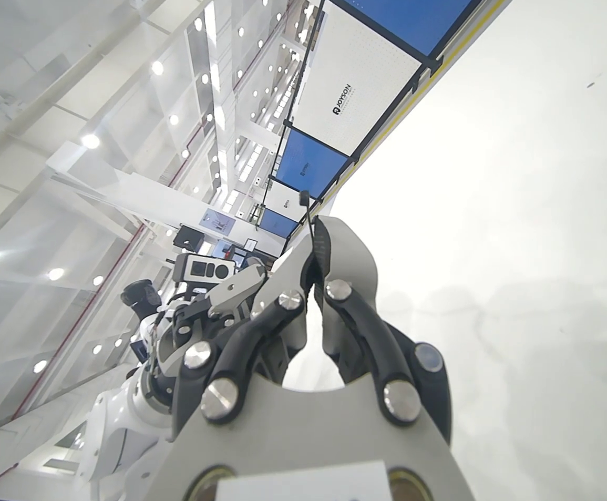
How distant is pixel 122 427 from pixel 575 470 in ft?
1.10

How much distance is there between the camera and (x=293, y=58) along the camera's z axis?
5.88 meters

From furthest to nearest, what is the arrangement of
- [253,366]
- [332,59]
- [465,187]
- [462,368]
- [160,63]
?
[160,63] > [332,59] > [465,187] > [462,368] > [253,366]

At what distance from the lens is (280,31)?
574.0 centimetres

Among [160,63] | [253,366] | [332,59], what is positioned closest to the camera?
[253,366]

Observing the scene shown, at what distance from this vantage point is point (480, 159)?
0.660ft

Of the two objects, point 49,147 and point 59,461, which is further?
point 59,461

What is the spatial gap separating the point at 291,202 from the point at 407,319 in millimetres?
4292

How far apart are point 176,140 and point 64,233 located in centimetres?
281.0

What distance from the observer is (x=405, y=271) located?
247 mm

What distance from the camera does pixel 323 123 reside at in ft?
8.86

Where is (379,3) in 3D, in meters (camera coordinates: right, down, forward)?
(0.569, -1.822, 1.585)

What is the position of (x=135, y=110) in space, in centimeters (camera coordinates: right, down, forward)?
(-303.3, -259.0, 436.7)

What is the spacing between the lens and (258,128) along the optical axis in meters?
6.01

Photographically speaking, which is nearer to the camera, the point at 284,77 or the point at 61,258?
the point at 61,258

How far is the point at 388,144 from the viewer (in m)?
0.45

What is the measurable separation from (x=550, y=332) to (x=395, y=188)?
0.27m

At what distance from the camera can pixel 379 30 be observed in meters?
1.74

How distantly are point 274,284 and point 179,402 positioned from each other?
0.05 metres

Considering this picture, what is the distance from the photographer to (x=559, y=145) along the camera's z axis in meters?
0.14

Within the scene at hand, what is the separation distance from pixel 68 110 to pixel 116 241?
2.73m

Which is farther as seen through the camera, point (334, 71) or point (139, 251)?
point (139, 251)

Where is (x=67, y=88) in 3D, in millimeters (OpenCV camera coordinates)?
(-3503, -2439, 3602)
